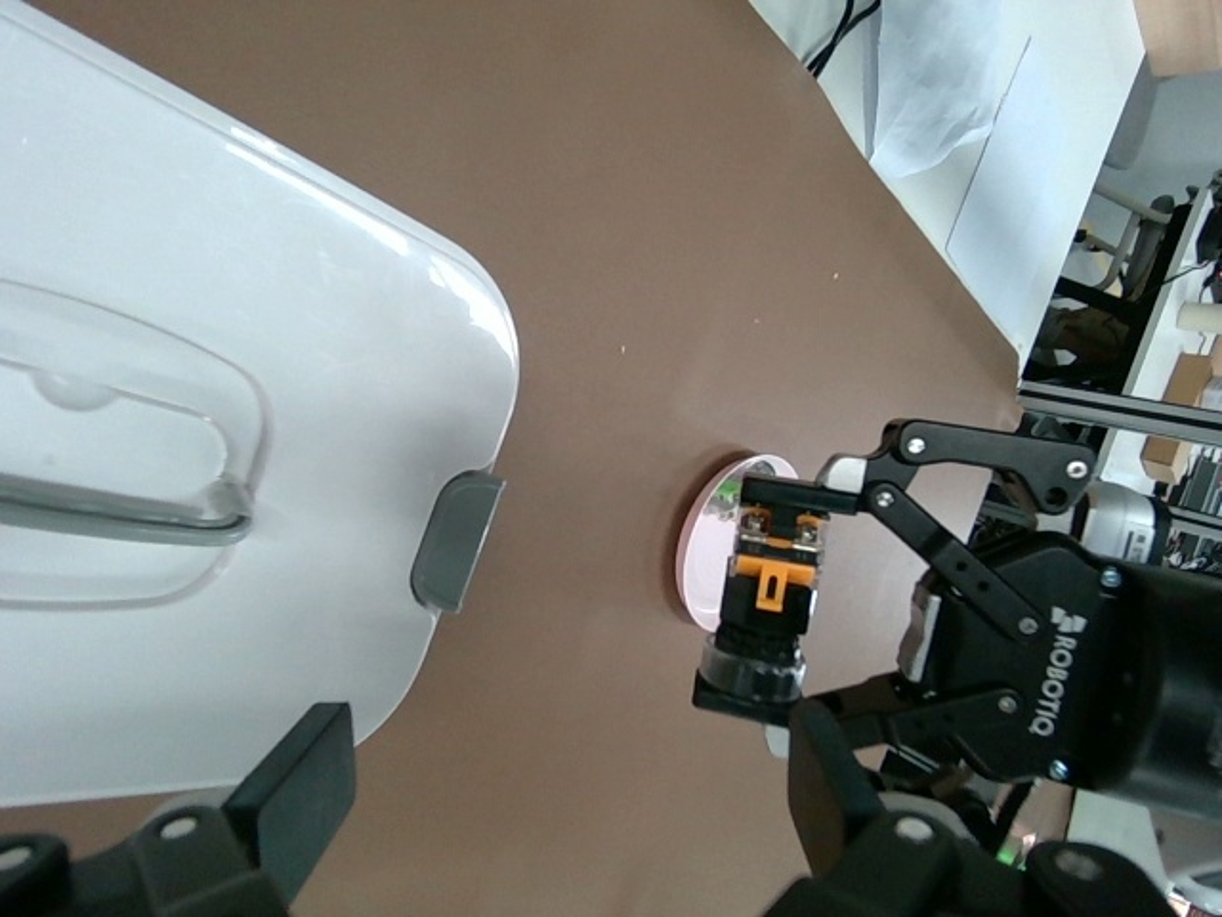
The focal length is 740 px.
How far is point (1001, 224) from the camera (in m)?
0.967
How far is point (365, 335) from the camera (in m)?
0.280
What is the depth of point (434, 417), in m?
0.309
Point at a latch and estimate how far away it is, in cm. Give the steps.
Pixel: (455, 541)
Endpoints: (428, 609), (477, 472)
Size in pixels = √((477 - 428)² + (609 - 472)²) = 145 px
Real size ≈ 6.4 cm
Depth = focal length · real size / size in pixels = 740 · 6.4 / 145 = 32.7 cm
